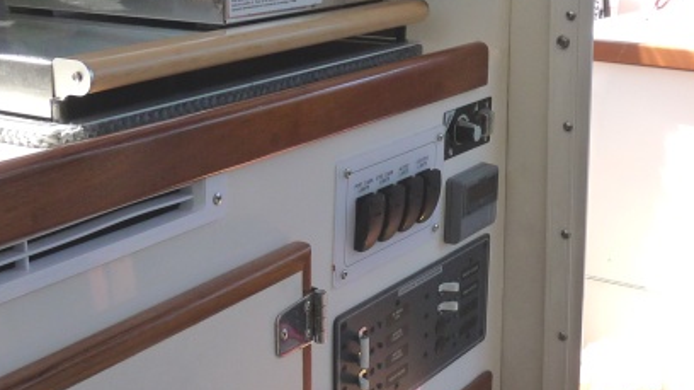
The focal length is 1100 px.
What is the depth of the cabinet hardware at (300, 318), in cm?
85.8
